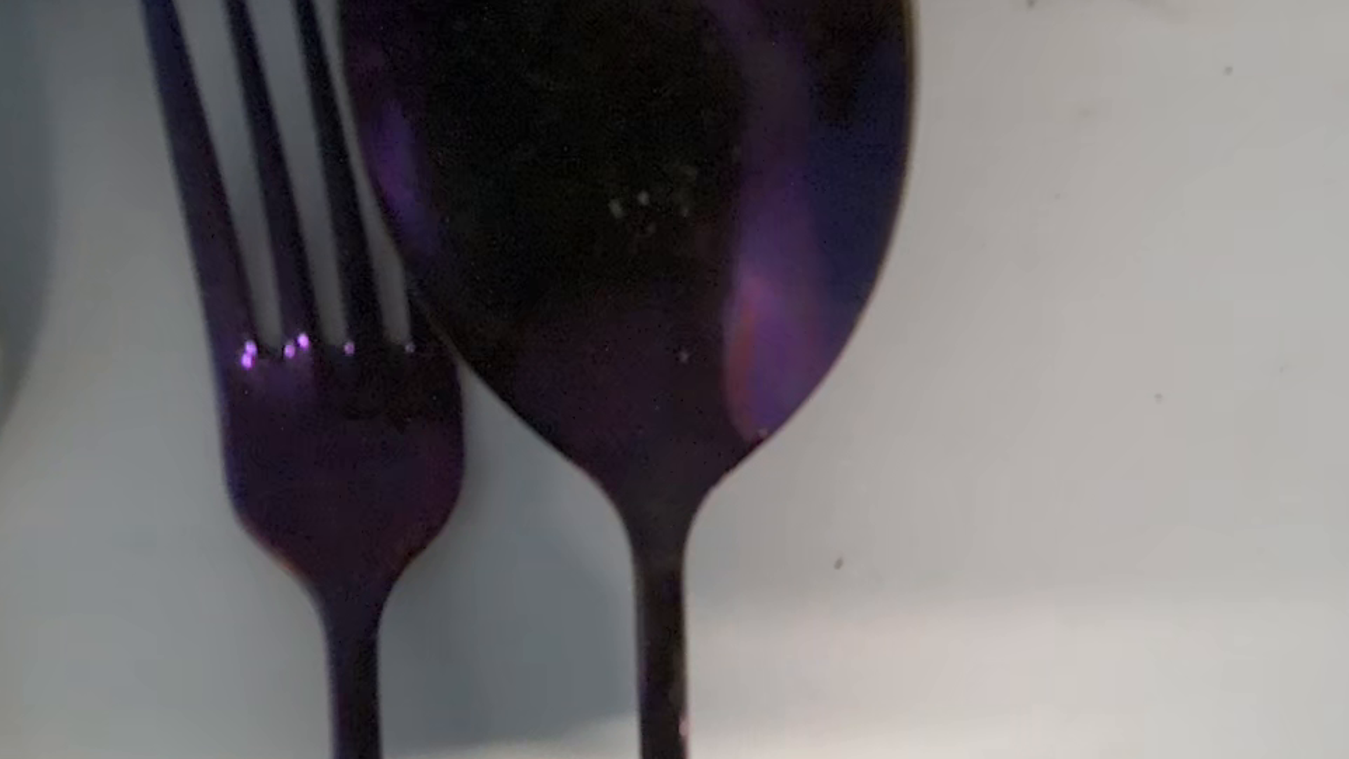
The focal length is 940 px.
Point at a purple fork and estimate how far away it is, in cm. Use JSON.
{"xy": [335, 415], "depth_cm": 9.5}
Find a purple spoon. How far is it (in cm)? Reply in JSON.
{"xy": [522, 30], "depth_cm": 7.2}
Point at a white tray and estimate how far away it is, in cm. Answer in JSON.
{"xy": [1289, 568], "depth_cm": 12.1}
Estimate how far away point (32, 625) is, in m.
0.10
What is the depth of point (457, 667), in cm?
11.0
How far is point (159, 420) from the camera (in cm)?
9.7
